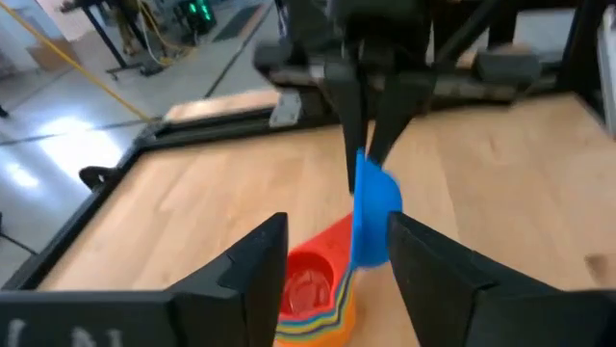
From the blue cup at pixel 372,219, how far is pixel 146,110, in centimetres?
roughly 343.2 cm

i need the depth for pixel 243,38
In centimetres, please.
Its depth is about 397.8 cm.

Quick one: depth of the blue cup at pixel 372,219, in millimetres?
140 mm from the camera.

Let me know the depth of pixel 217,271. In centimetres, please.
It's roughly 6.7 cm from the lens.

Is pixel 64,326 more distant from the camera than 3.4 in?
Nope

